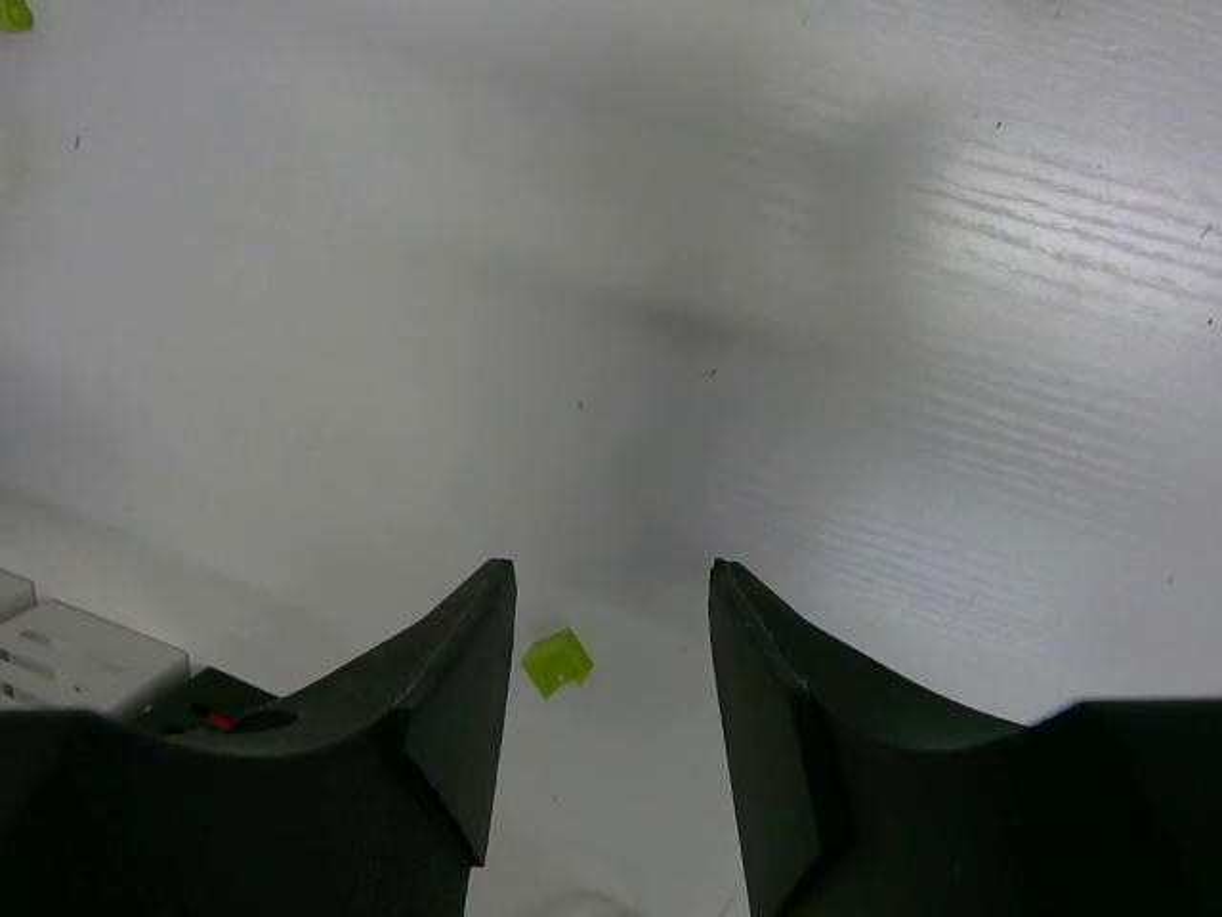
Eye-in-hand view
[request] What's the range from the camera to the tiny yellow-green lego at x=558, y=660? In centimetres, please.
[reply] 24.9 cm
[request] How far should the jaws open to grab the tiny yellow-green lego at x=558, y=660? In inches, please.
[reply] 0.7 in
